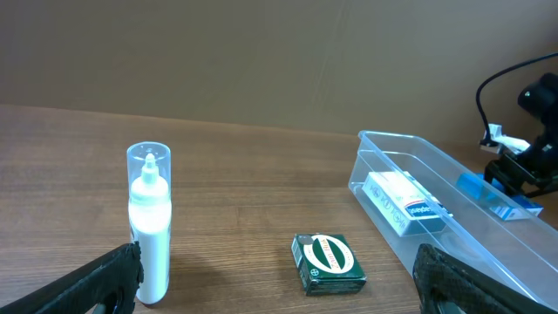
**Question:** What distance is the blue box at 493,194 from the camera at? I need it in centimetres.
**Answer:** 37 centimetres

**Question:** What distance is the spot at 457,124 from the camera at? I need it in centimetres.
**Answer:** 76 centimetres

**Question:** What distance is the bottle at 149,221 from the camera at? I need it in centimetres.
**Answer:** 20 centimetres

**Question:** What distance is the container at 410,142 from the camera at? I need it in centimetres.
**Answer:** 48 centimetres

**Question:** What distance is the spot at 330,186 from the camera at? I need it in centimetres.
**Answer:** 48 centimetres

